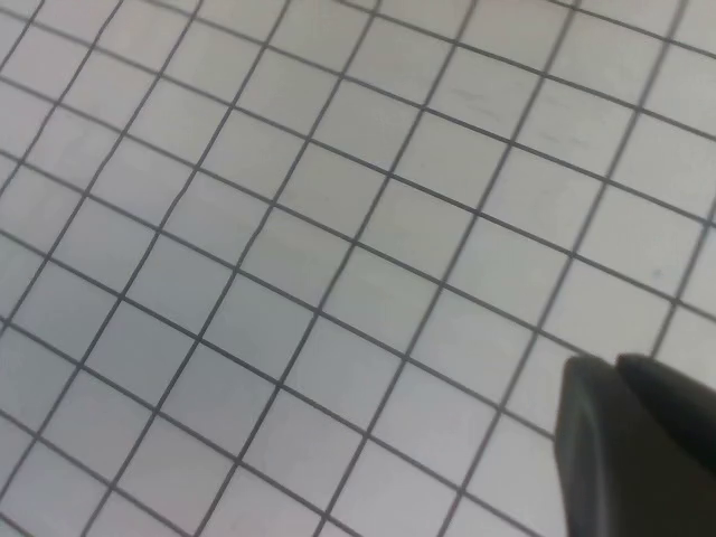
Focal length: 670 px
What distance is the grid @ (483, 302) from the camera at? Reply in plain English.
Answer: It's 32.1 cm away.
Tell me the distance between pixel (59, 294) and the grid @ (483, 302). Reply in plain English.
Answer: Around 22.2 cm, point to point.
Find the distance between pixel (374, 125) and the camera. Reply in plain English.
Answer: 35.3 cm from the camera.
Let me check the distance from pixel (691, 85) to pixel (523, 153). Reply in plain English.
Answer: About 8.5 cm, straight-line.
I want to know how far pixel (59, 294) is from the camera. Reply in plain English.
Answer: About 36.3 cm from the camera.
